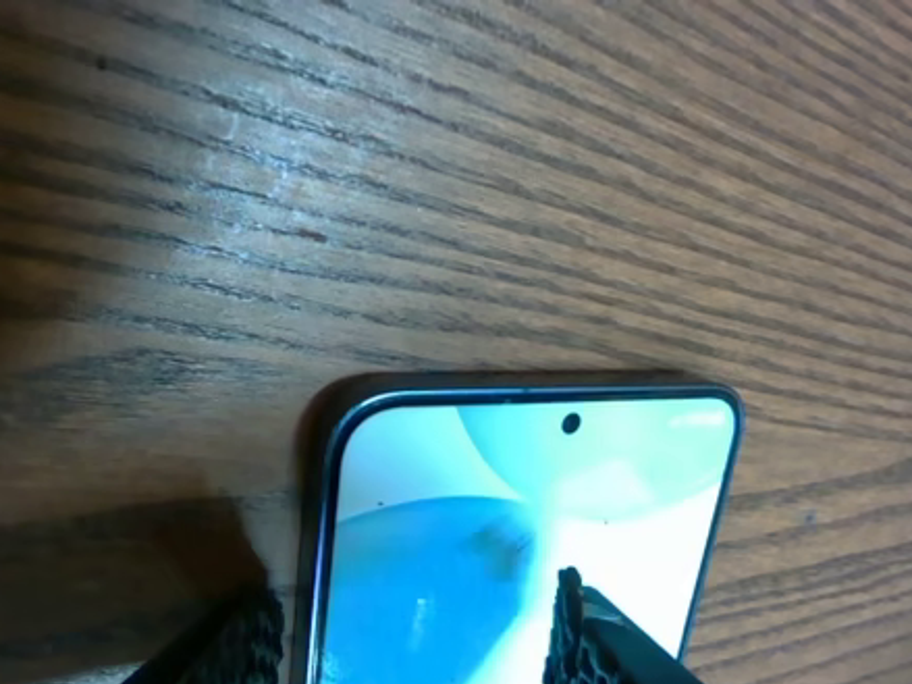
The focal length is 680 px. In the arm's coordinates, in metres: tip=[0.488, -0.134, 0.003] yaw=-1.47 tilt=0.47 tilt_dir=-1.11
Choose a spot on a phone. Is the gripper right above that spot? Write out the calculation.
Phone: at (460, 522)
Going straight down, the gripper lands at: (404, 602)
Offset right in the image ≈ 0.008 m
Offset up in the image ≈ 0.011 m
Image right, in the arm's axes = (cos(yaw), sin(yaw)) = (cos(-1.47), sin(-1.47)) = (0.101, -0.995)
Image up, in the arm's axes = (-sin(yaw), cos(yaw)) = (0.995, 0.101)
Move = offset right × image right + offset up × image up = 0.008 × (0.101, -0.995) + 0.011 × (0.995, 0.101) = (0.012, -0.007) m
New position = tip + move = (0.488, -0.134) + (0.012, -0.007) = (0.500, -0.141) m
Distance to move = √(0.012² + (-0.007)²) = 0.014 m
Lined up (within 0.02 m)? 0.014 < 0.02, so yes
